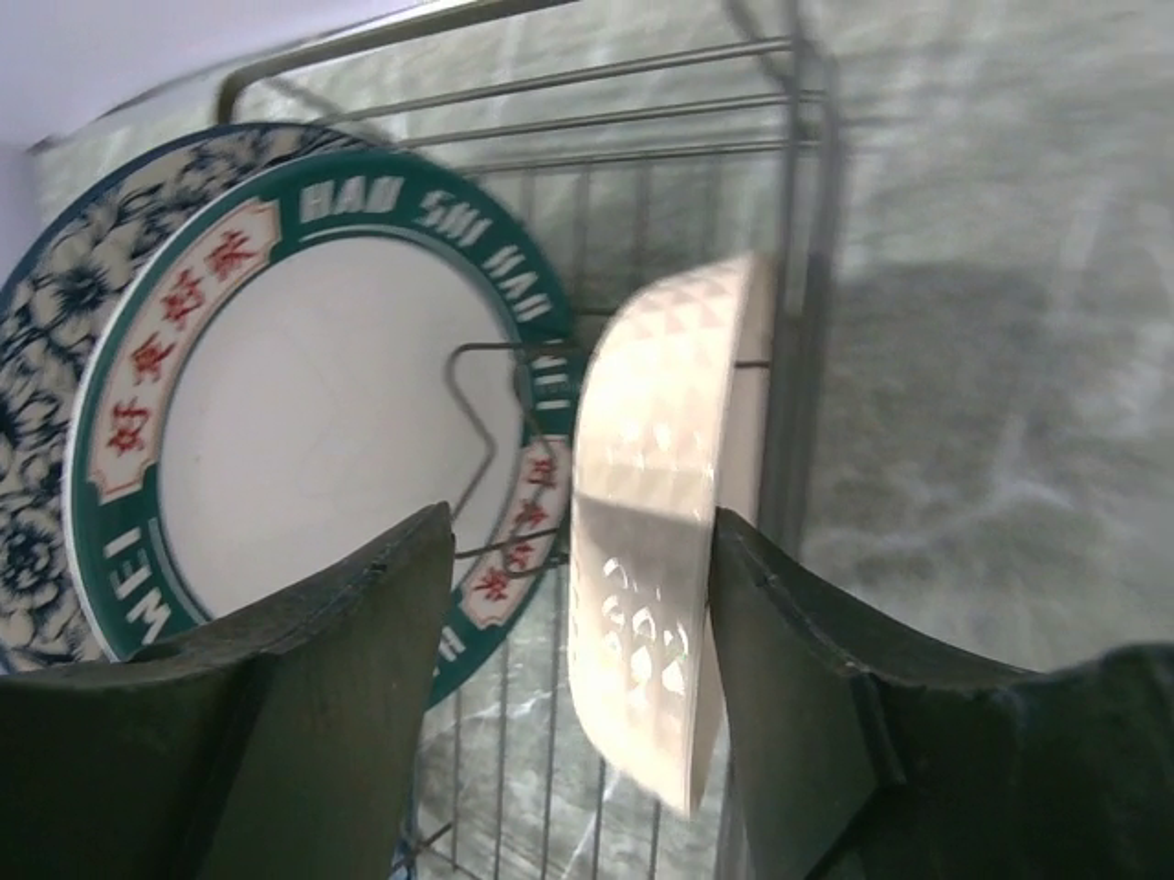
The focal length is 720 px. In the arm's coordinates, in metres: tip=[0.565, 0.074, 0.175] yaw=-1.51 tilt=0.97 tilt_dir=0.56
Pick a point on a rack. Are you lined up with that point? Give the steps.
Rack: at (773, 123)
Going straight down, the gripper lands at: (600, 519)
Gap right in the picture: about -0.019 m, ignoring height (the point only appears right of the landing spot because of the viewpoint)
Gap up in the picture: about 0.127 m
Picture right, in the arm's axes = (cos(yaw), sin(yaw)) = (cos(-1.51), sin(-1.51)) = (0.061, -0.998)
Picture up, in the arm's axes = (-sin(yaw), cos(yaw)) = (0.998, 0.061)
Move = gap right * picture right + gap up * picture up = -0.019 * (0.061, -0.998) + 0.127 * (0.998, 0.061) = (0.126, 0.027) m
New position = tip + move = (0.565, 0.074) + (0.126, 0.027) = (0.691, 0.101) m
Length of the move = sqrt(0.126^2 + 0.027^2) = 0.129 m
Lined up (within 0.02 m)? 0.129 >= 0.02, so no
